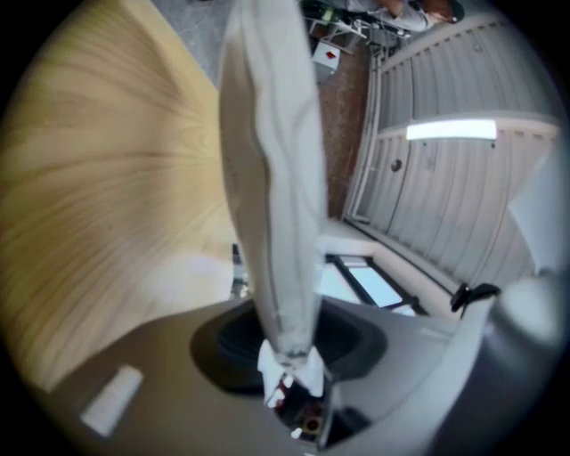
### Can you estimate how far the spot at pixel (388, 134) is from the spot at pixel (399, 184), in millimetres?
That's roughly 1042mm.

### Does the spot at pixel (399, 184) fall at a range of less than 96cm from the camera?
no

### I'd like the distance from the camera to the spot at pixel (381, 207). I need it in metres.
2.216m or so.

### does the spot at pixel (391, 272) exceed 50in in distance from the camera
yes

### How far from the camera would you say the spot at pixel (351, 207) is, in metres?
Around 2.518m.

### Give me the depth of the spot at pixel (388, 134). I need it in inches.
It's 72.9in away.

